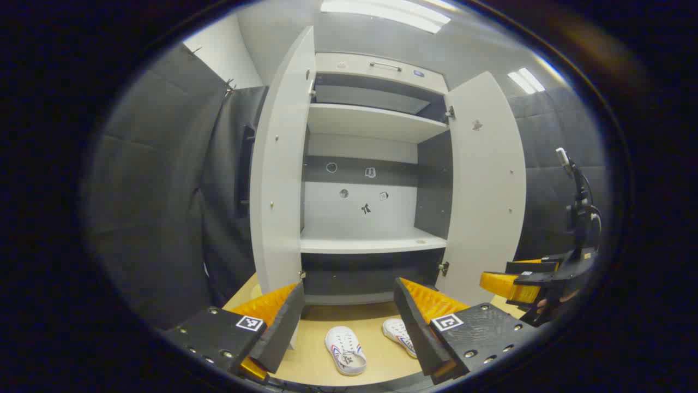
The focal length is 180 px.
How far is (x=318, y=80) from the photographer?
0.491m

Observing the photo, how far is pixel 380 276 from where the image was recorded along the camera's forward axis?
598 millimetres

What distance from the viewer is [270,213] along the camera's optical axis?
0.214 m

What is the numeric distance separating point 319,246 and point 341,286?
0.717ft

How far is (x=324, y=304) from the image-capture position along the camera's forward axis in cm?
41.4

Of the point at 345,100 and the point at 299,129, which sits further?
the point at 345,100

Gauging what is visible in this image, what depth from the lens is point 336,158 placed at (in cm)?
67.9

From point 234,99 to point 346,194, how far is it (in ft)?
3.441

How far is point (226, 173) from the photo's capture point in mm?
773

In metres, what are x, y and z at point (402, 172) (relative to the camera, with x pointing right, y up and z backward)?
(0.226, 0.121, -0.692)

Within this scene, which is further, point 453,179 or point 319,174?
point 319,174

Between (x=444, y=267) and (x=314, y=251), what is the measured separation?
407mm

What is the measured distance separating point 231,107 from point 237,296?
119.2 cm

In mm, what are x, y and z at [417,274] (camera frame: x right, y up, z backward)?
(273, -345, -589)

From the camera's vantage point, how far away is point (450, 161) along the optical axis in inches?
19.70

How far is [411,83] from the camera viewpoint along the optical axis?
18.61 inches

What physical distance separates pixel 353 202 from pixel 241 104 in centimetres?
99.0

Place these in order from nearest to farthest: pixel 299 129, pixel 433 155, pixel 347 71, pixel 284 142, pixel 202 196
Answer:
pixel 284 142, pixel 299 129, pixel 347 71, pixel 433 155, pixel 202 196

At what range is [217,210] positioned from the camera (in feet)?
2.498

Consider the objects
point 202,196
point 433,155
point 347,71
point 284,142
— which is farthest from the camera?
point 202,196

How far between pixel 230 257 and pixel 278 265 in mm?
823

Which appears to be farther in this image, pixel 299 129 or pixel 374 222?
pixel 374 222

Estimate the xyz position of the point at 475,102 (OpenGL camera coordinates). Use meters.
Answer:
(0.382, 0.327, -0.339)
